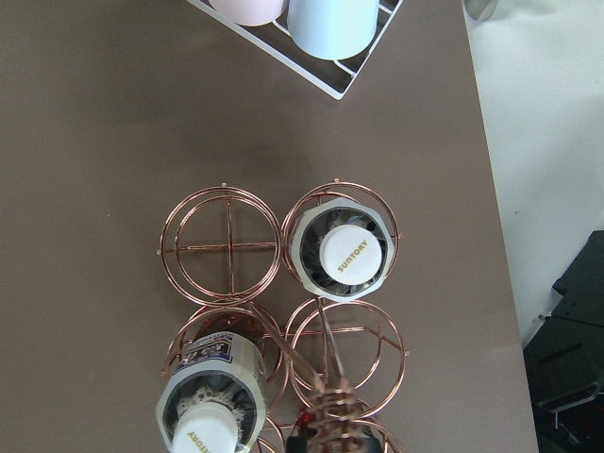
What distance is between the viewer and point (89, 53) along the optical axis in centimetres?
42.4

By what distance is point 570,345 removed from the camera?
1.580 ft

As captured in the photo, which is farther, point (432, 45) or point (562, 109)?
point (562, 109)

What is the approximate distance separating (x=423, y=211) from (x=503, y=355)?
0.173m

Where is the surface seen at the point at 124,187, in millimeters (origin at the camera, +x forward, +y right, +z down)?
(423, -172, -40)

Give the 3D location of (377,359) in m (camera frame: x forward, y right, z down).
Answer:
(0.445, 0.075, 0.132)

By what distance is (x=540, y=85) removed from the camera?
1.940 feet

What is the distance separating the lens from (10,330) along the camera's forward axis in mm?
404

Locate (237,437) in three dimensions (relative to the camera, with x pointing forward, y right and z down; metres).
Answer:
(0.222, -0.033, 0.106)

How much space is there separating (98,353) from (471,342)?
371 mm

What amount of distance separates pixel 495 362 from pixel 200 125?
1.278 feet

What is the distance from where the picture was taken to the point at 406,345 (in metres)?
0.451

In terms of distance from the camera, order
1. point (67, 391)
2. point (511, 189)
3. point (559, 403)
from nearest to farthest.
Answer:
point (67, 391), point (559, 403), point (511, 189)

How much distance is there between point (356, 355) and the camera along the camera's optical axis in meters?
0.444

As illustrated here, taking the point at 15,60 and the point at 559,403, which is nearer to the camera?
the point at 15,60

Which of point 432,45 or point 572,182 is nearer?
point 432,45

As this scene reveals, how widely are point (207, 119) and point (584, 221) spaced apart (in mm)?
508

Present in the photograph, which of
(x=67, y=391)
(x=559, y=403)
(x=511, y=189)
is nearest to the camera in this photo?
(x=67, y=391)

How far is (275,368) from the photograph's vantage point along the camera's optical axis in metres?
0.433

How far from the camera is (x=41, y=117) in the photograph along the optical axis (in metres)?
0.416

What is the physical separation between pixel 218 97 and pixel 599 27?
0.547 m

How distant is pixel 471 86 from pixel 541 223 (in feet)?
0.743

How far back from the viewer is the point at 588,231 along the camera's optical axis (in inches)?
23.17
